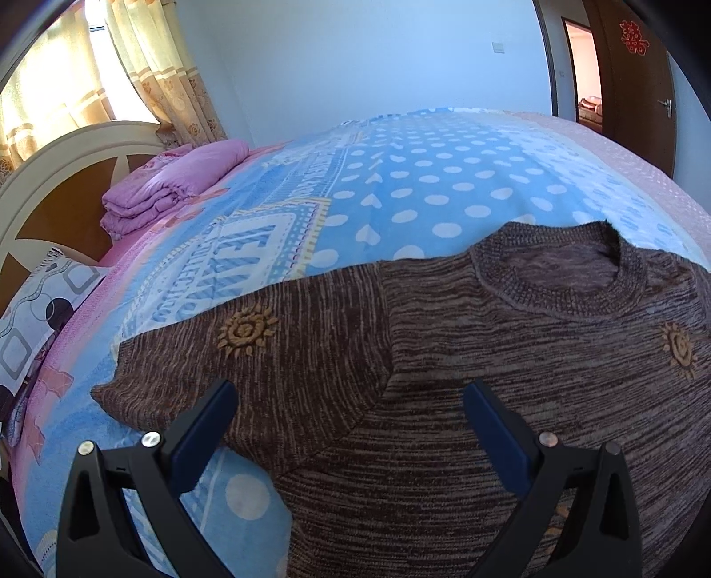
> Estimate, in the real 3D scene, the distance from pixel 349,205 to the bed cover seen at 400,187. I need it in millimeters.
Somewhere around 84 mm.
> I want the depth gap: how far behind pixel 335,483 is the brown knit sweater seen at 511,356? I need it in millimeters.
Around 28 mm deeper.
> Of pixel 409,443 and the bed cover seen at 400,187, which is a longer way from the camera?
The bed cover seen at 400,187 is the farther one.
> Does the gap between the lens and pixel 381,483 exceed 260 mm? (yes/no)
No.
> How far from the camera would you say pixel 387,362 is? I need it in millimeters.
167 mm or so.
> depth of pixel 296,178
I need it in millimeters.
Somewhere near 495 mm.
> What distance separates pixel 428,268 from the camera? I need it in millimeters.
Close to 224 mm.
